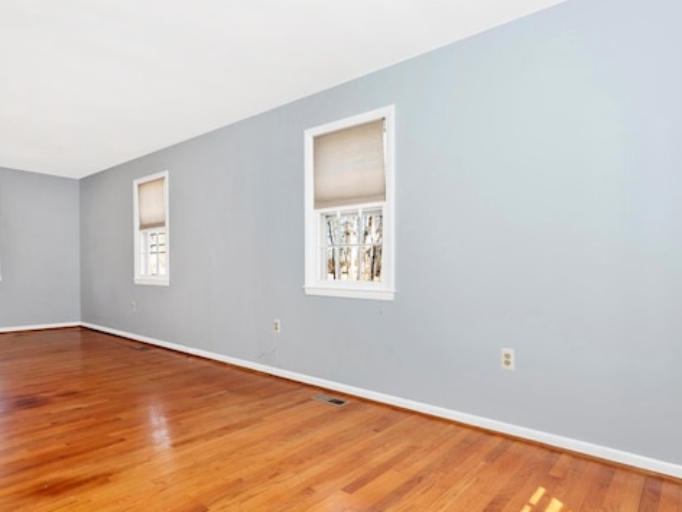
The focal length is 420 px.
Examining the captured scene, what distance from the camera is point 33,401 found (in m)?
2.99

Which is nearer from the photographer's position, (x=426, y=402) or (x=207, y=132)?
(x=426, y=402)

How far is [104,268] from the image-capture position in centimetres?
625

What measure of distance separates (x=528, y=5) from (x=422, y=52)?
699 mm

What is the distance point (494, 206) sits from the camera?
2.80 m

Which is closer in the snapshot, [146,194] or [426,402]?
[426,402]

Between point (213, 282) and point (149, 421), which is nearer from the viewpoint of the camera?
point (149, 421)

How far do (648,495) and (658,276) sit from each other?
1.04m

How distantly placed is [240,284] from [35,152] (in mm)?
3621

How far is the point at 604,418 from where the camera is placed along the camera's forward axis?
2414 mm

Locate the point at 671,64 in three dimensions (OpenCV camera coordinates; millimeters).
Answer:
(1640, -956, 2322)

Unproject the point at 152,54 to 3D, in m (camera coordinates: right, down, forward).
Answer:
(-1.39, -1.47, 3.01)

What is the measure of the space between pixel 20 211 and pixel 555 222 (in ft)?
23.5

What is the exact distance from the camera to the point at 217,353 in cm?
449

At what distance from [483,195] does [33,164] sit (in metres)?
6.32

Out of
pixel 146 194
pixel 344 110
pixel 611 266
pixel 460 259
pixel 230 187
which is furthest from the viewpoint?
pixel 146 194

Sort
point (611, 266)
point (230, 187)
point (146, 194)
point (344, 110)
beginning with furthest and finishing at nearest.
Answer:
point (146, 194), point (230, 187), point (344, 110), point (611, 266)

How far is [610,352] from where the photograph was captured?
2413mm

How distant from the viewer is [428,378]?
119 inches

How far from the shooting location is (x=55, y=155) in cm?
548

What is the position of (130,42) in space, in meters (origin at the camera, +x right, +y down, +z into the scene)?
(-1.46, -1.47, 2.84)

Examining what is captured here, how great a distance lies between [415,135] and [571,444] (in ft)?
7.17

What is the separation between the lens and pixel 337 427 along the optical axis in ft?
8.90
